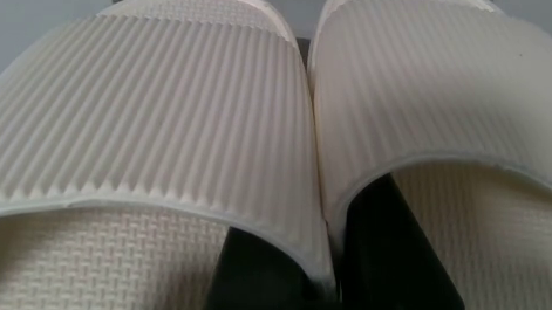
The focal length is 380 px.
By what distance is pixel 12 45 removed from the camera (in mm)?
287

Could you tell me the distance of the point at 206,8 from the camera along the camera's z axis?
0.489ft

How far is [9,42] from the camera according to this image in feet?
0.94

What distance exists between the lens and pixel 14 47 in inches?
11.40

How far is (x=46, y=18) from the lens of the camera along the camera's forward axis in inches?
10.35
